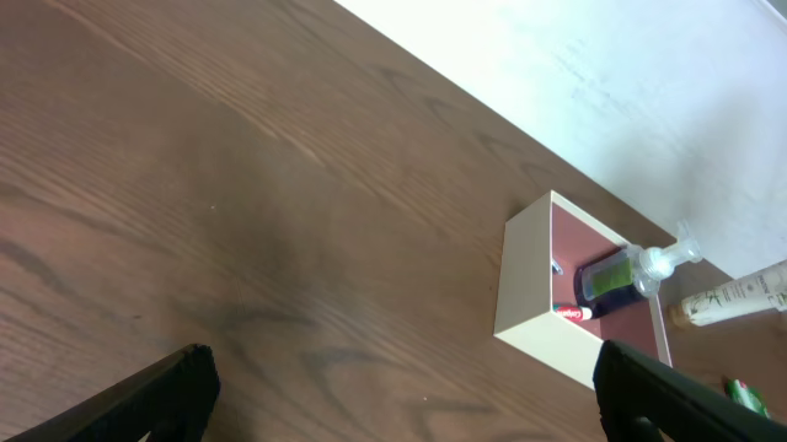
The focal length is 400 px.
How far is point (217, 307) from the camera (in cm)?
34.3
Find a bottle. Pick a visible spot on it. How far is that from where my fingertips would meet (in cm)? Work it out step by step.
Where the fingertips would meet: at (392, 362), depth: about 9.5 cm
Bottle: at (619, 280), depth: about 52.6 cm
Forward = object depth - fingertip depth = 52.6 - 9.5 = 43.1 cm
Right of the fingertips: about 29.6 cm
Down from the fingertips: about 4.4 cm
Total distance = sqrt(forward^2 + right^2 + down^2) = sqrt(43.1^2 + 29.6^2 + 4.4^2) = 52.5 cm
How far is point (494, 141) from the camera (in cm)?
69.5
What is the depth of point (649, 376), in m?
0.075
